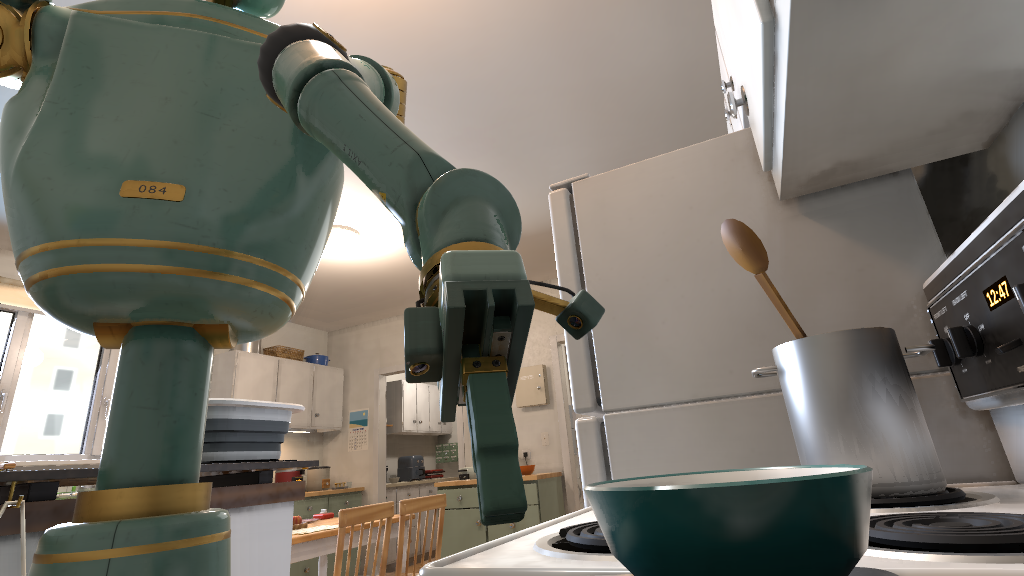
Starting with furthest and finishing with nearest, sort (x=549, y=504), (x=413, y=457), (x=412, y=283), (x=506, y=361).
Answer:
(x=413, y=457)
(x=412, y=283)
(x=549, y=504)
(x=506, y=361)

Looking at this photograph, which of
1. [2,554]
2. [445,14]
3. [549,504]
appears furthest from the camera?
[549,504]

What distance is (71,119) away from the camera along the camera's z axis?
0.59 meters

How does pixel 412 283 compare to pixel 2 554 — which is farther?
pixel 412 283

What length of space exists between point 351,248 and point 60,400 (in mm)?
3728

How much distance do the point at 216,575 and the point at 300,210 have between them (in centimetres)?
42.6

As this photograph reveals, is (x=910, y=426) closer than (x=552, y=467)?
Yes

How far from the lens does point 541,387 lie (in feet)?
15.18

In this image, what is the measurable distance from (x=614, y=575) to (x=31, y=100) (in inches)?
32.07

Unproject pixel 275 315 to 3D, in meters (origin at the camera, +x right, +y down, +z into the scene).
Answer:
(-0.309, 0.036, 0.658)

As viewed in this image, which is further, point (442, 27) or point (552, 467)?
point (552, 467)

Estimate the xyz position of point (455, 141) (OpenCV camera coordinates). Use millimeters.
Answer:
(-312, -808, 2780)

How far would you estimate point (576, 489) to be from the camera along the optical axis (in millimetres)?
4394

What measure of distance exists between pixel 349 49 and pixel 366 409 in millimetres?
4247

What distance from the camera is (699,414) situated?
946 millimetres

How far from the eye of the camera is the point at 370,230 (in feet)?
12.13

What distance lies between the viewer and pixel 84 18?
641 mm

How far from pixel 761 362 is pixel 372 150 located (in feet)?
2.66

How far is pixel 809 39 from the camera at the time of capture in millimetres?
586

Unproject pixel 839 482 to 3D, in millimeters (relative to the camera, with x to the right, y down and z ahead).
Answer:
(138, 82, 212)

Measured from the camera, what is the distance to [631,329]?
1.04 m

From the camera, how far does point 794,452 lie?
0.86 m

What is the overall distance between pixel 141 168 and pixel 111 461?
1.059 ft
